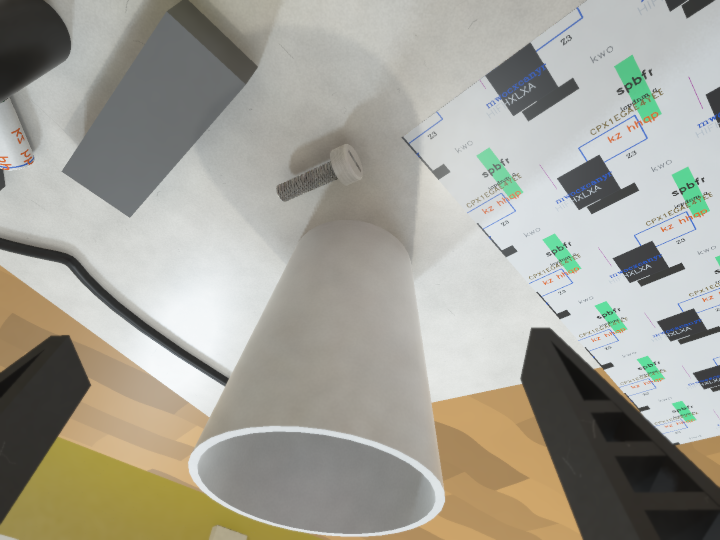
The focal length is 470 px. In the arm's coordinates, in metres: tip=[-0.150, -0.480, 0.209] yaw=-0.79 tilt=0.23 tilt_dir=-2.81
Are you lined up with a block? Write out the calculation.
Block: at (159, 108)
Going straight down, the gripper lands at: (353, 133)
Error right in the image ≈ -0.069 m
Error up in the image ≈ 0.016 m
Image right, in the arm's axes = (cos(yaw), sin(yaw)) = (cos(-0.79), sin(-0.79)) = (0.704, -0.710)
Image up, in the arm's axes = (-sin(yaw), cos(yaw)) = (0.710, 0.704)
Move = error right * image right + error up * image up = -0.069 * (0.704, -0.710) + 0.016 * (0.710, 0.704) = (-0.037, 0.060) m
Target = tip + move = (-0.150, -0.480) + (-0.037, 0.060) = (-0.187, -0.420) m
Length of the move = sqrt((-0.037)^2 + 0.060^2) = 0.070 m
Lined up (within 0.02 m)? 0.070 >= 0.02, so no
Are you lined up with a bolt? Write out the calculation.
Bolt: at (327, 172)
Going straight down, the gripper lands at: (353, 133)
Error right in the image ≈ -0.010 m
Error up in the image ≈ -0.013 m
Image right, in the arm's axes = (cos(yaw), sin(yaw)) = (cos(-0.79), sin(-0.79)) = (0.704, -0.710)
Image up, in the arm's axes = (-sin(yaw), cos(yaw)) = (0.710, 0.704)
Move = error right * image right + error up * image up = -0.010 * (0.704, -0.710) + (-0.013) * (0.710, 0.704) = (-0.016, -0.002) m
Target = tip + move = (-0.150, -0.480) + (-0.016, -0.002) = (-0.166, -0.482) m
Length of the move = sqrt((-0.016)^2 + (-0.002)^2) = 0.016 m
Lined up (within 0.02 m)? 0.016 < 0.02, so yes
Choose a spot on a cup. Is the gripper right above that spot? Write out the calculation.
Cup: at (335, 384)
Going straight down, the gripper lands at: (353, 133)
Error right in the image ≈ 0.004 m
Error up in the image ≈ -0.033 m
Image right, in the arm's axes = (cos(yaw), sin(yaw)) = (cos(-0.79), sin(-0.79)) = (0.704, -0.710)
Image up, in the arm's axes = (-sin(yaw), cos(yaw)) = (0.710, 0.704)
Move = error right * image right + error up * image up = 0.004 * (0.704, -0.710) + (-0.033) * (0.710, 0.704) = (-0.021, -0.026) m
Target = tip + move = (-0.150, -0.480) + (-0.021, -0.026) = (-0.171, -0.506) m
Length of the move = sqrt((-0.021)^2 + (-0.026)^2) = 0.033 m
Lined up (within 0.02 m)? 0.033 >= 0.02, so no
